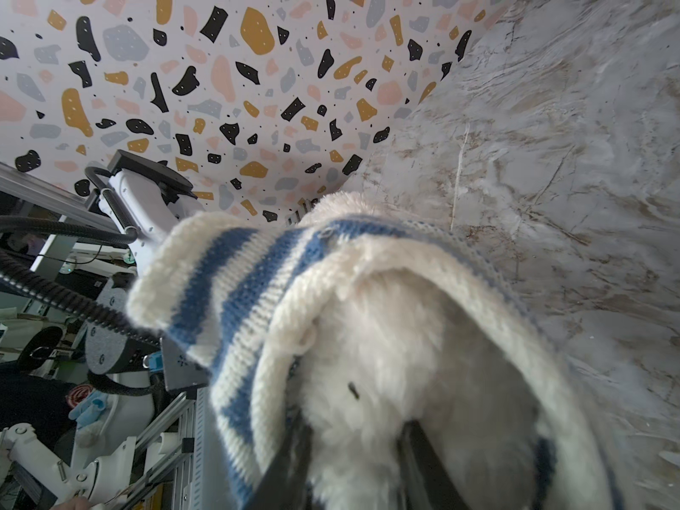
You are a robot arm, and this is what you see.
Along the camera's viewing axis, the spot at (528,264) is 35.3 centimetres out.
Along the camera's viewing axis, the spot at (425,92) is 67.2 centimetres out.
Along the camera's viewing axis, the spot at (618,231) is 30.3 centimetres out.
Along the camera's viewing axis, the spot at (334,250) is 8.4 centimetres out.
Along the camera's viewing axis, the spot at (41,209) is 62.0 centimetres out.
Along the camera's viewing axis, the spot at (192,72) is 54.7 centimetres out.
